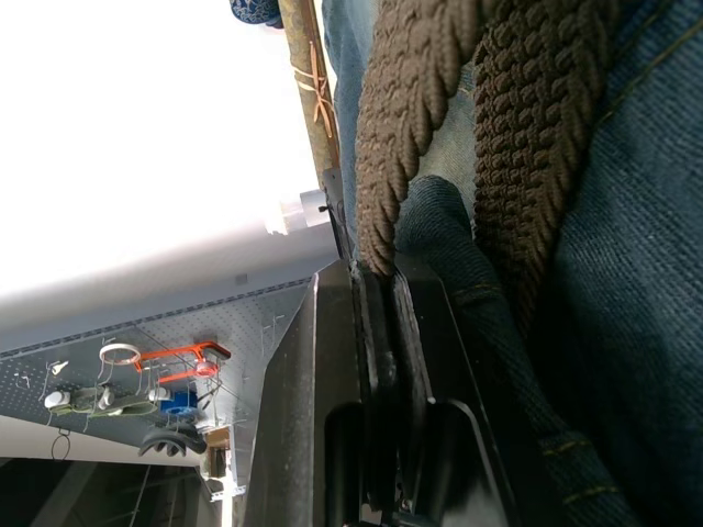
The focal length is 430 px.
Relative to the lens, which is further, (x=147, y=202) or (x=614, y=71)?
(x=147, y=202)

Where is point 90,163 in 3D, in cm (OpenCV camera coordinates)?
(-45.2, -16.5, 73.7)

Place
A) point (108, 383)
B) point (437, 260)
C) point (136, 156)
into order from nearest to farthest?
point (437, 260)
point (136, 156)
point (108, 383)

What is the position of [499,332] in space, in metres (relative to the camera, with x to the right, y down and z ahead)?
(0.028, 0.014, 0.082)

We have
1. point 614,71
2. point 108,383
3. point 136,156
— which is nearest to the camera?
point 614,71

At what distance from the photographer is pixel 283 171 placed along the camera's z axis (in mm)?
863

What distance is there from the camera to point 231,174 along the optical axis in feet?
2.753

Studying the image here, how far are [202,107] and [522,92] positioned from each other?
723 millimetres

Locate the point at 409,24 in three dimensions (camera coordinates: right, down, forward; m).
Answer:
(0.008, -0.034, 0.062)

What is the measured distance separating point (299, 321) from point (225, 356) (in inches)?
41.74

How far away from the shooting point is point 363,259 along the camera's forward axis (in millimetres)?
87

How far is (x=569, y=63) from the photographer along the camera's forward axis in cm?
6.7

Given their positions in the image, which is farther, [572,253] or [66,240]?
[66,240]

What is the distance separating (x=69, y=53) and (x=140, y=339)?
59.7 cm

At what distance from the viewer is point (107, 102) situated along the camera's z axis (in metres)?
0.656

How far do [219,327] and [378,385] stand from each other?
988 millimetres

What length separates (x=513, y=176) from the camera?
8.7 cm

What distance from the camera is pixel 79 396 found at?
1037 mm

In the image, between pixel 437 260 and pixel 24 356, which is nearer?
pixel 437 260

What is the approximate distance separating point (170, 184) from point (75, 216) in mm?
195

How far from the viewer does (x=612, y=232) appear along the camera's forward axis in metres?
0.073

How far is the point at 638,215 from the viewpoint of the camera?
68mm

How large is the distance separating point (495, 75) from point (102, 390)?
3.953 ft
